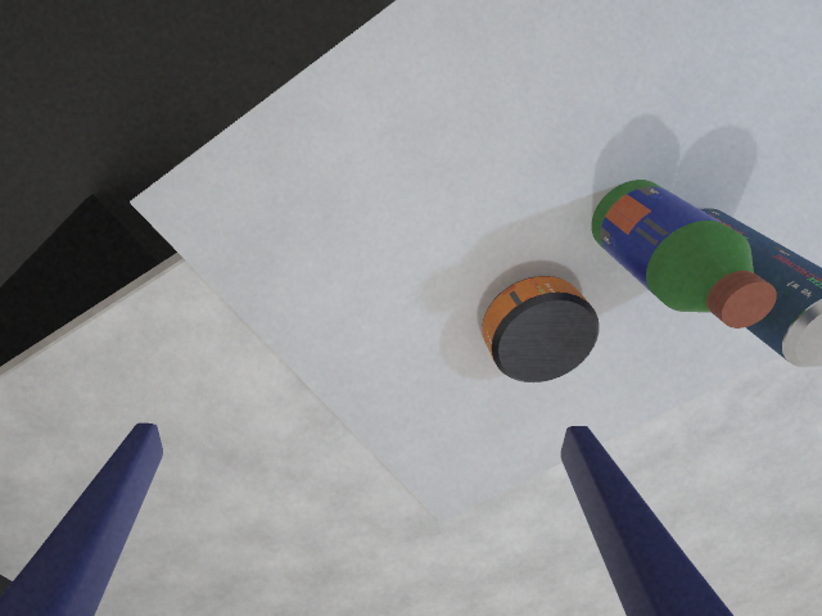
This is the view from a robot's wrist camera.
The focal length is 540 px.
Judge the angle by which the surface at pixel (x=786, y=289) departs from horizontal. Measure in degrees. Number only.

90

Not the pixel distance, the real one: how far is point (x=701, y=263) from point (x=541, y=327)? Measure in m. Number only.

0.123

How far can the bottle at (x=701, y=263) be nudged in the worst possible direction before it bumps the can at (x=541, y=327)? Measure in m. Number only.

0.035

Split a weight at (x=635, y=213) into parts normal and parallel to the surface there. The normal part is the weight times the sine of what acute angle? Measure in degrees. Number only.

0

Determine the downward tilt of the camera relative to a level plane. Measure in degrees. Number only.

57

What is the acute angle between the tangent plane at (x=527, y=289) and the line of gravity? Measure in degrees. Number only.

0

